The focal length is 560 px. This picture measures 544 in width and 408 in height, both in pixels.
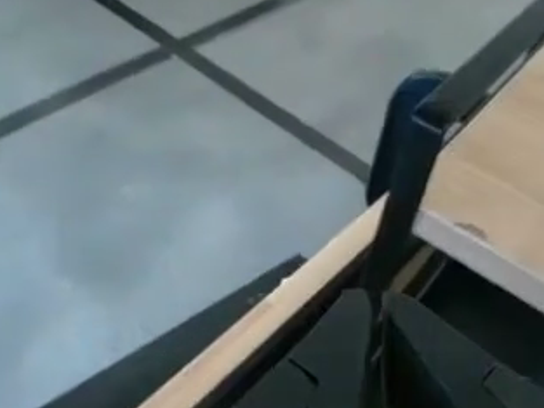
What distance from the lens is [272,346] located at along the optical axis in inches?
11.40

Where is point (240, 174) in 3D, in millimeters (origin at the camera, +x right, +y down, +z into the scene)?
(-80, -79, 1541)

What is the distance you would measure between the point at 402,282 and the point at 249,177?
123.7 centimetres

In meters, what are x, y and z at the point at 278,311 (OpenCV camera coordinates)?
(0.004, 0.058, 0.303)

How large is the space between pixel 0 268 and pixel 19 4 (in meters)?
1.155

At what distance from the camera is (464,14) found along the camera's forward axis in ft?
7.126

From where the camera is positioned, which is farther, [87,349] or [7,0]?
[7,0]

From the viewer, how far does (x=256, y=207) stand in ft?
4.802

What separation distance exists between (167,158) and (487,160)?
4.692 ft

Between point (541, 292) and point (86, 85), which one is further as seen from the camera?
point (86, 85)

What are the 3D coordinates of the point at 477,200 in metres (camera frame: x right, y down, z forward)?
(0.068, -0.001, 0.179)

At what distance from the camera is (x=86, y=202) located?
1.458m

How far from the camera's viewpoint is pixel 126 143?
5.292 ft

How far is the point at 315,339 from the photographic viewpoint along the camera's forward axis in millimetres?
81

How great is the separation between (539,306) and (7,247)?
1383 millimetres

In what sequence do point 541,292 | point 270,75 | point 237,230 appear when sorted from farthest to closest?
point 270,75
point 237,230
point 541,292

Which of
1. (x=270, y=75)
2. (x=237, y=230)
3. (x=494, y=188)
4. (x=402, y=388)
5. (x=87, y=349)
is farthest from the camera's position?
(x=270, y=75)

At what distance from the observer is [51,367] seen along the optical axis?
1.161 metres

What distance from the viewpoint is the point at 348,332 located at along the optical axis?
83 mm

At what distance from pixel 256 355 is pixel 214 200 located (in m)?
1.199

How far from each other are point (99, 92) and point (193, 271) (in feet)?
2.413

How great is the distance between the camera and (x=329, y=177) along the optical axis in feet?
5.065

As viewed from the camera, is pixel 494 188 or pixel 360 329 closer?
pixel 360 329
